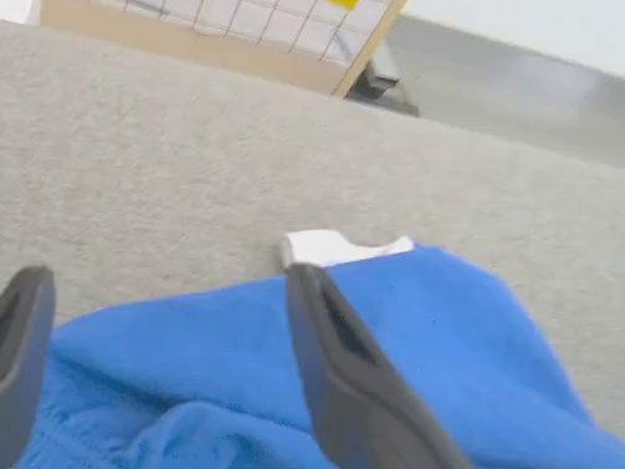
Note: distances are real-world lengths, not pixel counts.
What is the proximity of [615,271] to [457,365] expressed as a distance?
0.187 meters

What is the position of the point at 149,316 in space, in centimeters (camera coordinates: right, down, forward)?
(-4.9, 2.5, 18.2)

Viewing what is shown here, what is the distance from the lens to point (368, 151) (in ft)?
1.135

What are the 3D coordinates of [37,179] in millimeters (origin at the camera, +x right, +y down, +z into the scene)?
(-110, -23, 230)

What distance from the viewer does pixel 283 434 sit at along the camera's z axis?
17.2 centimetres

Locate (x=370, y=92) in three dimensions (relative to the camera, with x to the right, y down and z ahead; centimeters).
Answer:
(8.5, -22.3, 101.0)

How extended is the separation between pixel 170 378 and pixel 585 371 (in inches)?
8.21

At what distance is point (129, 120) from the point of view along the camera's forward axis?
10.96 inches

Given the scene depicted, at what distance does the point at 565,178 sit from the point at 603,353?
138 millimetres

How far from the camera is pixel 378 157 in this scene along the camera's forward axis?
0.347 m

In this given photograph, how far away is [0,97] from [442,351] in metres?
0.209

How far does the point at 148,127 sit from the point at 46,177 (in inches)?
2.48

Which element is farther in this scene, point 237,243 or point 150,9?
point 150,9

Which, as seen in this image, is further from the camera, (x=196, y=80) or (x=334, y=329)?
(x=196, y=80)

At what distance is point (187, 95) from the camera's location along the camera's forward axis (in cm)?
31.3

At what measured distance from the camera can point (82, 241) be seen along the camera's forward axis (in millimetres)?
222

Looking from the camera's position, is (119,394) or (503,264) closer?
(119,394)

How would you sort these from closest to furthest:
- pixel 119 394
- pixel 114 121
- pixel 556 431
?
pixel 119 394 → pixel 556 431 → pixel 114 121

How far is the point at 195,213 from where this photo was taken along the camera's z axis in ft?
0.844

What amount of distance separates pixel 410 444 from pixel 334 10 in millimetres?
838

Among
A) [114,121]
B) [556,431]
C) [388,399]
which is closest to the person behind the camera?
[388,399]

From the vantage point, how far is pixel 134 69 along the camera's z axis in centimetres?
30.9

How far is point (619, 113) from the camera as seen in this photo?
4.502ft
